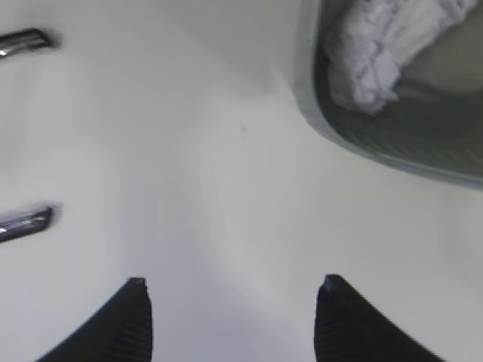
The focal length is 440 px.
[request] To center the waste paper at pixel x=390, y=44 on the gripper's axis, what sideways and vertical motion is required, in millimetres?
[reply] Right: 80 millimeters; up: 52 millimeters
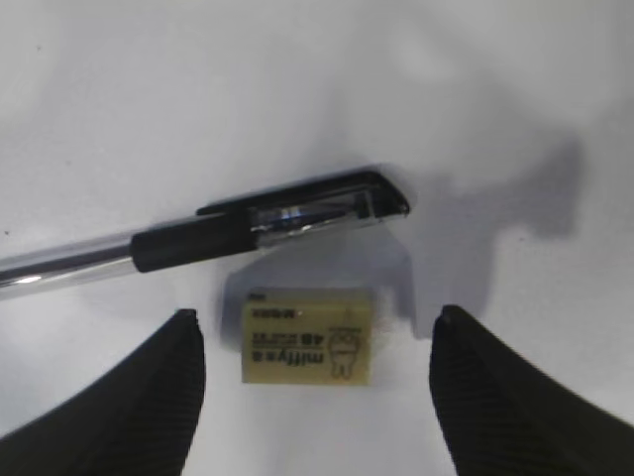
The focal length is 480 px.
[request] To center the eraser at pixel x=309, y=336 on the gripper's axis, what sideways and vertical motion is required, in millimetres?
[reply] Left: 1 millimeter; down: 2 millimeters
